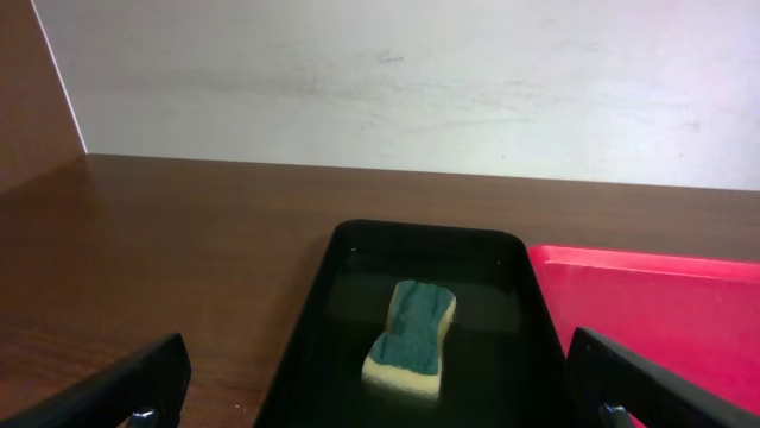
[request] What left/right and up/down correction puts the black tray @ [502, 385] dead ahead of the jaws?
A) left by 89 millimeters, then up by 162 millimeters
B) left by 89 millimeters, then down by 162 millimeters
C) right by 89 millimeters, then up by 162 millimeters
D) right by 89 millimeters, then down by 162 millimeters
[reply] D
[request] what correction lines the end effector up with the sponge? horizontal and vertical
A) right by 15 millimeters, then up by 134 millimeters
B) right by 15 millimeters, then down by 134 millimeters
[reply] B
[request] What's the along-axis gap between the gripper tips and the black tray @ [502, 385]?
A) 125 millimeters
B) 212 millimeters
[reply] A
[request] how far is the red tray @ [669, 303] off the gripper centerline, left or right?
A) right by 274 millimeters
B) left by 274 millimeters
[reply] A
